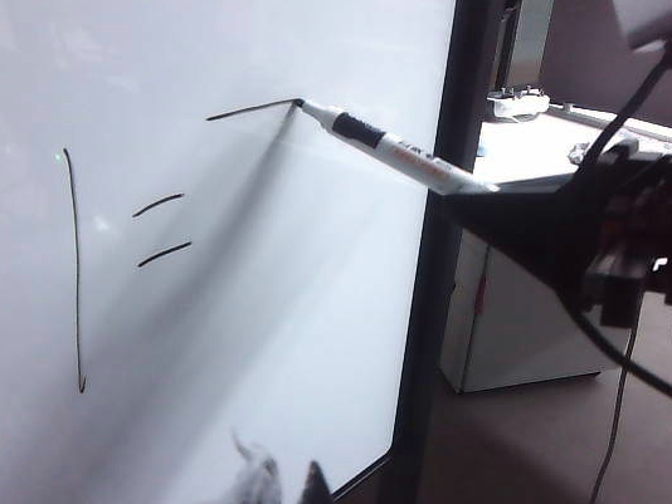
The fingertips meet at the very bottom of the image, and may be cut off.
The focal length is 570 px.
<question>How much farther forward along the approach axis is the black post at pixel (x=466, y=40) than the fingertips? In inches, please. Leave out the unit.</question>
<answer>14.0</answer>
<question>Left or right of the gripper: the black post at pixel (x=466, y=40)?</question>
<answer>right</answer>
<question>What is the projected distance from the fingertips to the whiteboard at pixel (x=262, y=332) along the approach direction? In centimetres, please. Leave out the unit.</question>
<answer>23.8</answer>
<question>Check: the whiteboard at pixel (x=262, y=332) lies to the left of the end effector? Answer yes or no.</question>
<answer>Yes.</answer>
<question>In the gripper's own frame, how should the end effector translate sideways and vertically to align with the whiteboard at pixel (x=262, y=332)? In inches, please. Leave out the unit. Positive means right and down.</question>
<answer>-1.8, 5.8</answer>
